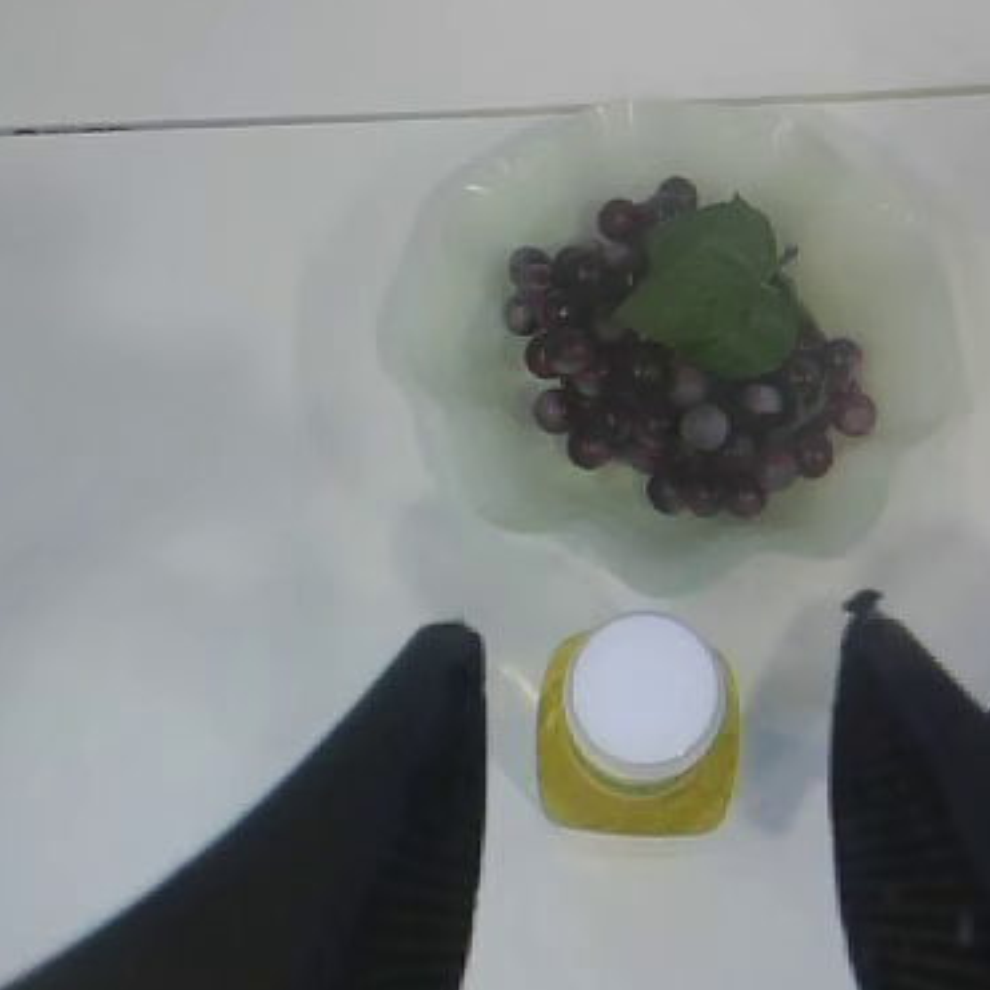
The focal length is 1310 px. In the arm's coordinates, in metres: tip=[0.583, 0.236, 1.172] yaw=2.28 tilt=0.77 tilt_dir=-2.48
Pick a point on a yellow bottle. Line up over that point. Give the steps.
Yellow bottle: pixel (641, 700)
Spot straight below the gripper: (588, 883)
Gap right in the picture ≈ 0.009 m
Gap up in the picture ≈ 0.034 m
Picture right, in the arm's axes = (cos(yaw), sin(yaw)) = (cos(2.28), sin(2.28)) = (-0.651, 0.759)
Picture up, in the arm's axes = (-sin(yaw), cos(yaw)) = (-0.759, -0.651)
Move = gap right × picture right + gap up × picture up = 0.009 × (-0.651, 0.759) + 0.034 × (-0.759, -0.651) = (-0.032, -0.015) m
New position = tip + move = (0.583, 0.236) + (-0.032, -0.015) = (0.551, 0.221) m
Distance to move = √((-0.032)² + (-0.015)²) = 0.035 m
Already lined up (within 0.02 m)? 0.035 ≥ 0.02, so no
